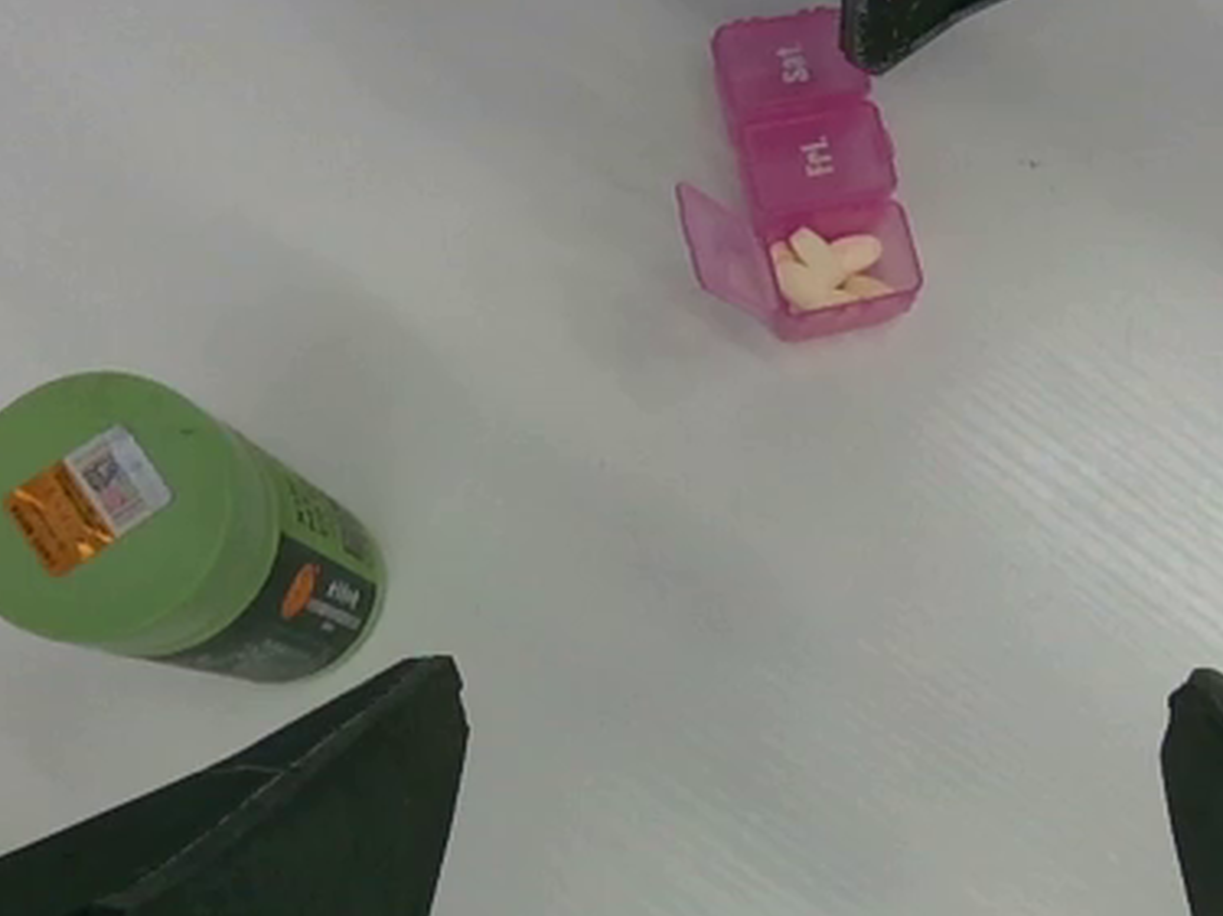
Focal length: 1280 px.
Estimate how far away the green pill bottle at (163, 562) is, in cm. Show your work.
Real size ≈ 4.6 cm
Opposite edges: (143, 656), (198, 408)
Size in the image = sqrt((198 - 143)^2 + (656 - 408)^2) = 254 px
Depth = focal length * real size / size in the image = 1280 * 4.6 / 254 = 23.2 cm
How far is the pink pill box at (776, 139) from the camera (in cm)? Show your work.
Real size ≈ 8.7 cm
Opposite edges: (749, 20), (822, 334)
Size in the image = sqrt((822 - 749)^2 + (334 - 20)^2) = 322 px
Depth = focal length * real size / size in the image = 1280 * 8.7 / 322 = 34.6 cm
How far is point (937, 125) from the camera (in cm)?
36.1
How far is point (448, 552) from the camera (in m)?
0.331
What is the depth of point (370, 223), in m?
0.346
